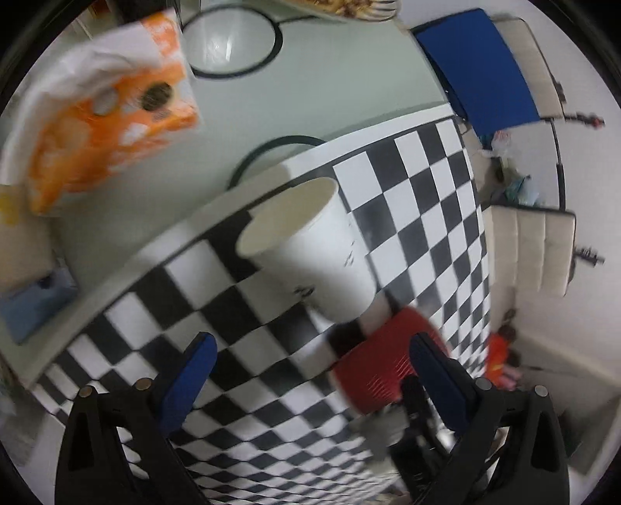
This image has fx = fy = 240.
distance camera to the spot at pixel <257, 336> (centimetres) = 20.1
the spot at pixel <385, 65> depth (from camera) (centimetres) = 18.5
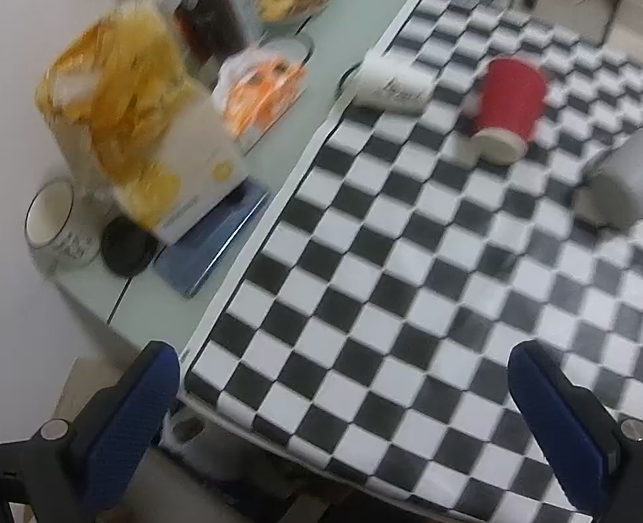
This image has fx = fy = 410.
distance camera to the spot at pixel <573, 57> (centimetres) = 48.0
the spot at pixel <383, 324> depth (from camera) (centimetres) = 41.3
